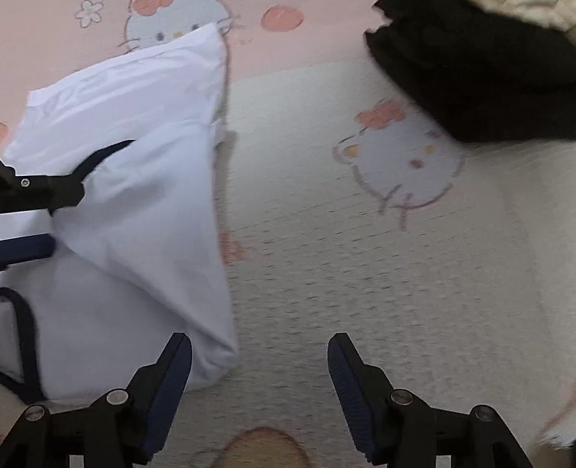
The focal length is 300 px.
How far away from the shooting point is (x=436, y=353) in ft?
0.405

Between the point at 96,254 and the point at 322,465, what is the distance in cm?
17.3

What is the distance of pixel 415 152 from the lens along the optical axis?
0.202 metres

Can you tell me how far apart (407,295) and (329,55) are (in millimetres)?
310

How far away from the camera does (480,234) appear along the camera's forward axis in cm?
15.7

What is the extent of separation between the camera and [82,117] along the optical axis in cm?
30.5

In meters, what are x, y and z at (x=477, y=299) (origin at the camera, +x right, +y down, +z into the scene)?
(0.103, 0.033, 0.135)

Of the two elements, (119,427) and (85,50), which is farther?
(85,50)

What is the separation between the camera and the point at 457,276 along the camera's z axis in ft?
0.473

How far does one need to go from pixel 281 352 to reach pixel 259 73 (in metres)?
0.295

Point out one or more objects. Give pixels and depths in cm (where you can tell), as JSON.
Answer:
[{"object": "folded black garment", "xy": [490, 70]}, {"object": "pink-and-cream cartoon-cat bedspread", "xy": [359, 264], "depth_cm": 15.5}, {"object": "navy neckline", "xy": [16, 341]}]

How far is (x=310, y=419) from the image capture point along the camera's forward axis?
4.44 inches

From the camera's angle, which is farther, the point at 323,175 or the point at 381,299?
the point at 323,175

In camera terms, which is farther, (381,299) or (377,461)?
(381,299)

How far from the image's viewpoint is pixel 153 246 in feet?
0.523

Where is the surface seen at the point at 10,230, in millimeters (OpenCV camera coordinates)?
(-252, -10, 183)

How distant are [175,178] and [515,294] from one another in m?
0.225

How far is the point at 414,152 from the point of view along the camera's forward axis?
203 mm
